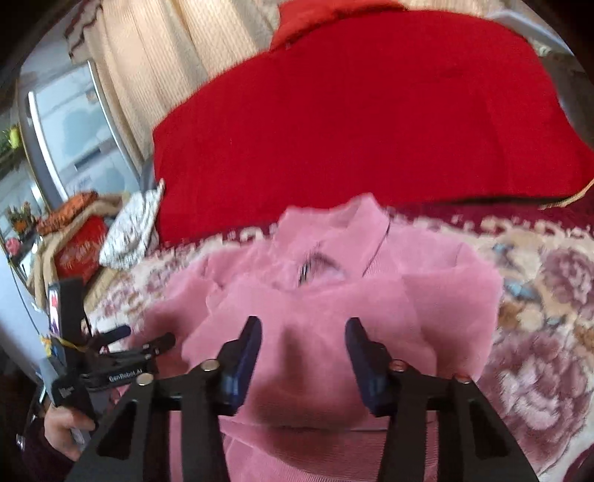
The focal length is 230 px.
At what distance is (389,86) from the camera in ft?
1.094

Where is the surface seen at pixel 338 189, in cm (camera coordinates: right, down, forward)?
(7.2, -13.8, 42.3)

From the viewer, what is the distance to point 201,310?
10.55 inches

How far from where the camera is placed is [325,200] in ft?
1.437

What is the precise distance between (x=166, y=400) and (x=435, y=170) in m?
0.439

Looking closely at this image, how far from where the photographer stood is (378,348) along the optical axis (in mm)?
89

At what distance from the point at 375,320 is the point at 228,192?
20.12 inches

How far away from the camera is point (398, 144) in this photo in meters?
0.351

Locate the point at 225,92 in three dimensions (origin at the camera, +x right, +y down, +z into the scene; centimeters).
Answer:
(-22.7, -50.7, 51.7)

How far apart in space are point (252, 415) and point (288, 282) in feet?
0.509

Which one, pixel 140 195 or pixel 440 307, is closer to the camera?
pixel 440 307

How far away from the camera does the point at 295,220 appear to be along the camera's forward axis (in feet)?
1.077

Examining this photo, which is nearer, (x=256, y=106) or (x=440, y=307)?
(x=440, y=307)

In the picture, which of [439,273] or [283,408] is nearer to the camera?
[283,408]

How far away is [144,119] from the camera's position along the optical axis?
826 mm

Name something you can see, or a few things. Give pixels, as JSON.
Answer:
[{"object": "window", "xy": [74, 130]}]

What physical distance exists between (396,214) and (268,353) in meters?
0.283

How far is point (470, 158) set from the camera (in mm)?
285
